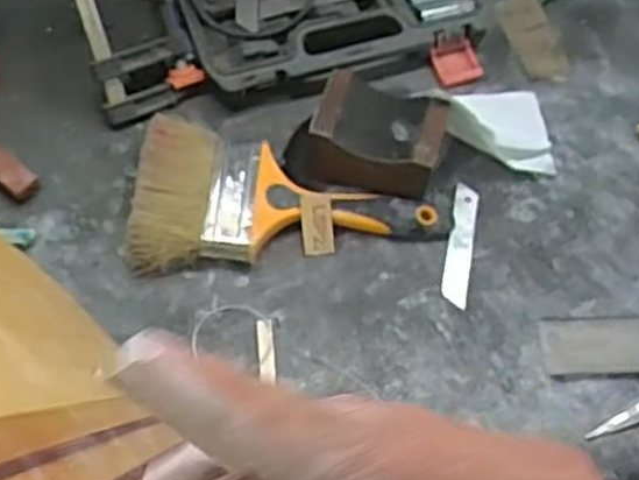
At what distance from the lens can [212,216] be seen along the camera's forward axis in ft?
1.976

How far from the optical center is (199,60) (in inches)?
26.53

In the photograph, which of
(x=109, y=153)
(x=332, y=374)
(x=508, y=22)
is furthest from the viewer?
(x=508, y=22)

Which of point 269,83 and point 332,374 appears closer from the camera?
point 332,374

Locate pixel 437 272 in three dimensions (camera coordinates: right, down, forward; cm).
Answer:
(8.7, 2.4, 62.8)

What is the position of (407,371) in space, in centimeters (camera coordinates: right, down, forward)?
(6.1, 9.1, 58.7)

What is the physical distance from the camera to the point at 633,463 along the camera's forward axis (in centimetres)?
56.8

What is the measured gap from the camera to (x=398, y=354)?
1.944 ft

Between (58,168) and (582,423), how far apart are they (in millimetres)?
422

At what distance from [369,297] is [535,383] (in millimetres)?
129

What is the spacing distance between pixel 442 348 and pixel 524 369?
58mm

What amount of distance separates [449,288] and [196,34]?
28.6cm

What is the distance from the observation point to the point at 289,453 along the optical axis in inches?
6.13

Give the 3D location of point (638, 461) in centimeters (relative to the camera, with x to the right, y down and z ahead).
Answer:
(21.2, 14.7, 56.7)

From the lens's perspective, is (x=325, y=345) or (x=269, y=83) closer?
(x=325, y=345)

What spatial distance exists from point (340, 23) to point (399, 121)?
12.2cm

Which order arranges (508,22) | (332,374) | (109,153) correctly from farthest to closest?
1. (508,22)
2. (109,153)
3. (332,374)

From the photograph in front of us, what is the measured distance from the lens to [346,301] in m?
0.608

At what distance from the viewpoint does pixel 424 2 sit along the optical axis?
711 millimetres

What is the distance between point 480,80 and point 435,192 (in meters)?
0.117

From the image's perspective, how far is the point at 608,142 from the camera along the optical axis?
0.694 meters

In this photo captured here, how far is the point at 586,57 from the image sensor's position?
2.389ft

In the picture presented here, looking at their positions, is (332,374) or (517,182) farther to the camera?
(517,182)
